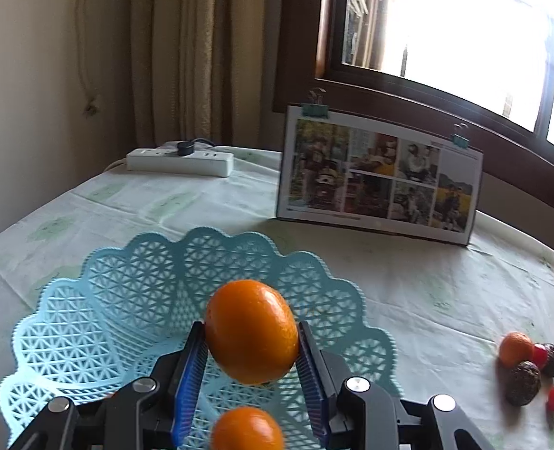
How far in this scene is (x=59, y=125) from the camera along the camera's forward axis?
0.551 metres

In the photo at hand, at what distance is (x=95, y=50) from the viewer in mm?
563

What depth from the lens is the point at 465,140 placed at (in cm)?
33.7

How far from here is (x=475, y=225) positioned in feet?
1.391

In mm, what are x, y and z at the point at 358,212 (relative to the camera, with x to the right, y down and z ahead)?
(104, -17, 360)

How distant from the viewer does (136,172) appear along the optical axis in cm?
45.7

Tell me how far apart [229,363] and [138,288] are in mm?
128

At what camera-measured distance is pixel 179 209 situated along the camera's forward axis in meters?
0.355

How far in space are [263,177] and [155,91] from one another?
0.484 metres

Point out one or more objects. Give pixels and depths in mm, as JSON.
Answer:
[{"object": "power strip", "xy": [179, 163], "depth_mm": 455}, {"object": "smaller orange", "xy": [247, 443], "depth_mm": 107}, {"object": "blue basket", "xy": [138, 288], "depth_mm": 193}]

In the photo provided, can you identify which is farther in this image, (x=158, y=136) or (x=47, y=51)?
(x=158, y=136)

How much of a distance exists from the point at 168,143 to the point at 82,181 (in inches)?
12.01

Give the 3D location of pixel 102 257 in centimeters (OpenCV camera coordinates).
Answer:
(-12.2, 2.0, 17.8)

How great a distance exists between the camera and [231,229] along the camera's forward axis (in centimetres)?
32.8

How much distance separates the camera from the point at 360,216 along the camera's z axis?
0.361 meters

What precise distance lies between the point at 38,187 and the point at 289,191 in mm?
626

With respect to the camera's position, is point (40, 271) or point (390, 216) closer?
point (40, 271)
